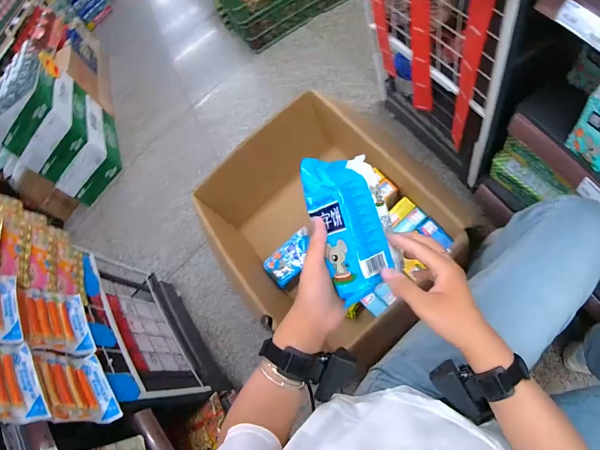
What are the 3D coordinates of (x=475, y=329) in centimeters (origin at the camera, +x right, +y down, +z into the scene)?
(16.2, 10.4, 30.3)

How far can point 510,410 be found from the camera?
28.0 centimetres

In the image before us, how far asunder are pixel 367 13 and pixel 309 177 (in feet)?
1.915

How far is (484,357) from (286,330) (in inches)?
8.39

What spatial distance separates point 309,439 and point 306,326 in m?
0.124

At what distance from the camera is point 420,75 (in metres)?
0.698

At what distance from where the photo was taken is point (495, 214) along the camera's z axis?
2.795ft

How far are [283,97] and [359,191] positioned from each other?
106.2cm

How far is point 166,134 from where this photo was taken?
1504 millimetres

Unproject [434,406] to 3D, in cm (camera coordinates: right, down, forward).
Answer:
(12.8, 19.5, 32.4)

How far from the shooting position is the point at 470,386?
0.316m

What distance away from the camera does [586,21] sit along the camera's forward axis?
27.6cm

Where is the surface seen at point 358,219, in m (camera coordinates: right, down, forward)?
(0.061, -0.005, 0.374)

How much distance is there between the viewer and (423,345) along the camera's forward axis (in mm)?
458

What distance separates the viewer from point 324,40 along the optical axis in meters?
1.333

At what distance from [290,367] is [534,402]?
26.2 centimetres

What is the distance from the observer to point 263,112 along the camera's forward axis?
133.8 centimetres
